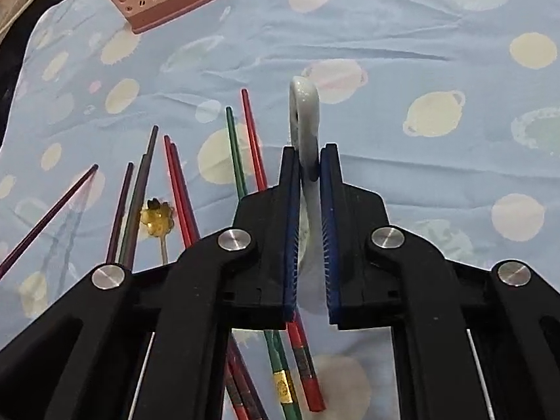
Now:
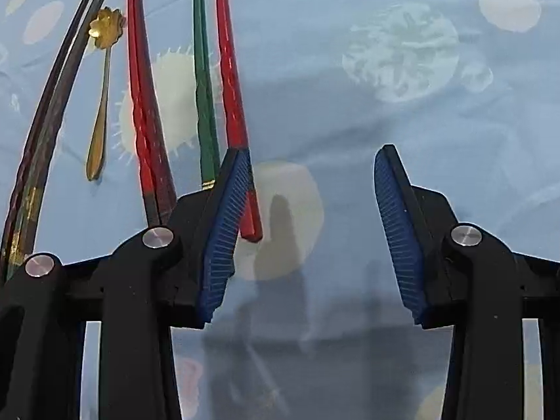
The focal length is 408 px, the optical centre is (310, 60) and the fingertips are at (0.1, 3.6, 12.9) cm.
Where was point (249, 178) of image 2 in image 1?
[312, 369]
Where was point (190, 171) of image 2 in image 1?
[260, 360]
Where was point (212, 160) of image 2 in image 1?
[278, 356]
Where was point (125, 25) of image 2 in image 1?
[175, 216]
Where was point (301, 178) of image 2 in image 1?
[353, 369]
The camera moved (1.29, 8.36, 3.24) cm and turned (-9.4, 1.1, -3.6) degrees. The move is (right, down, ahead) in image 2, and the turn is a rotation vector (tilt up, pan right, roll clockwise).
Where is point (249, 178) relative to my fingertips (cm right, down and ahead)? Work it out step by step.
Match in image 1: (312, 369)
Lens distortion: too large to triangulate
Estimated depth: about 16.0 cm
Right of the camera: about -2.5 cm
Down from the camera: about 4.8 cm
Offset = (right, down, depth) - fingertips = (-2.5, 4.8, 16.0) - (0.1, 3.6, 12.9) = (-2.6, 1.2, 3.1) cm
Between the fingers? no
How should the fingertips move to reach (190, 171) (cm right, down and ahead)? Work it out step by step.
Match in image 1: (260, 360)
Lens distortion: too large to triangulate
Estimated depth: about 17.2 cm
Right of the camera: about -5.4 cm
Down from the camera: about 5.0 cm
Offset = (right, down, depth) - fingertips = (-5.4, 5.0, 17.2) - (0.1, 3.6, 12.9) = (-5.5, 1.4, 4.3) cm
Between the fingers? no
